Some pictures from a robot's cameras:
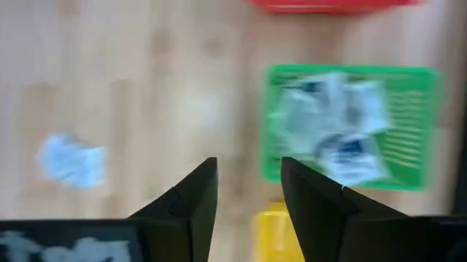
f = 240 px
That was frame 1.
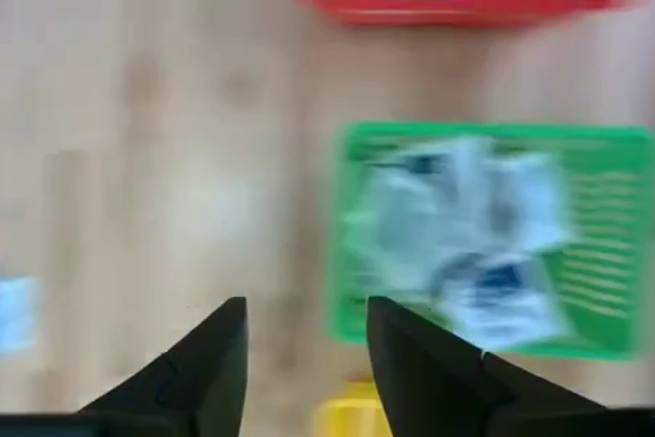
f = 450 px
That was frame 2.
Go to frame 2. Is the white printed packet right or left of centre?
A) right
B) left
A
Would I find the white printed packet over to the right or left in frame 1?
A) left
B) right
B
